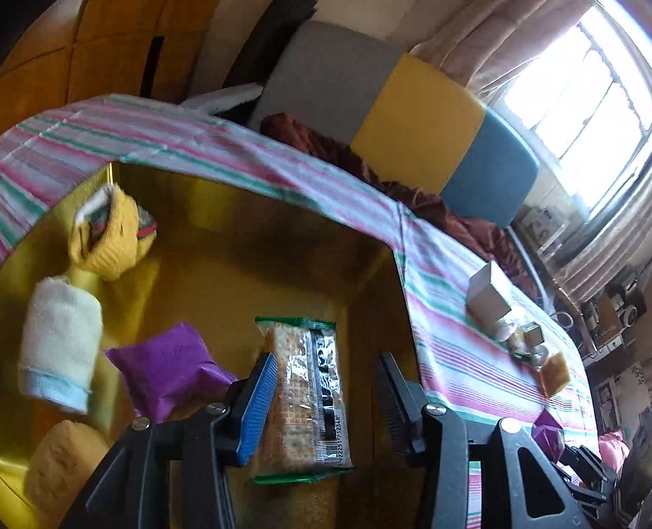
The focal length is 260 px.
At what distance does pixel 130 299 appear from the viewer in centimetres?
14.7

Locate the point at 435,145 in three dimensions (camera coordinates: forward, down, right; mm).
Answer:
(805, -432, 385)

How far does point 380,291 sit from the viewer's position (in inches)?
8.23

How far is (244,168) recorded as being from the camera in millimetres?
309

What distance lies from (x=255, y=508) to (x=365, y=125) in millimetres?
954

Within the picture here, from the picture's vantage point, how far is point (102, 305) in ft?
0.43

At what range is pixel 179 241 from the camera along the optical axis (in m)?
0.20

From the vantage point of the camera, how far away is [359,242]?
0.724 feet

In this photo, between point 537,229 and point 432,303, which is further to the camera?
point 537,229

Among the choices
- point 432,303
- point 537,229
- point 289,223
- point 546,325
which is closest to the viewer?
point 289,223

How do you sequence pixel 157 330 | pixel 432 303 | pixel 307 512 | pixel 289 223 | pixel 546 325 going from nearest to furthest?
pixel 307 512 → pixel 157 330 → pixel 289 223 → pixel 432 303 → pixel 546 325

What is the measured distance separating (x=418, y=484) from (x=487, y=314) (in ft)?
0.90

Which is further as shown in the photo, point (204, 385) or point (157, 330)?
point (157, 330)

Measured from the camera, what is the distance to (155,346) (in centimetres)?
10.7

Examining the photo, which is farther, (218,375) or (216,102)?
(216,102)

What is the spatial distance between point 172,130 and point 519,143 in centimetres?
113.9

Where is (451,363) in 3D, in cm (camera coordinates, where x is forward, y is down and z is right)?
(23.1, 9.8, 12.9)

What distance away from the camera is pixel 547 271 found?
0.82 meters

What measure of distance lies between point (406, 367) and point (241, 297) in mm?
127

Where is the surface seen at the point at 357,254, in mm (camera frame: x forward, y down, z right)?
(228, -9, 28)

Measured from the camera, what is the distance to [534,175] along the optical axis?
2.656ft

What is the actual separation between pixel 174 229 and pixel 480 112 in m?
1.03

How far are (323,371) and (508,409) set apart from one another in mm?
262
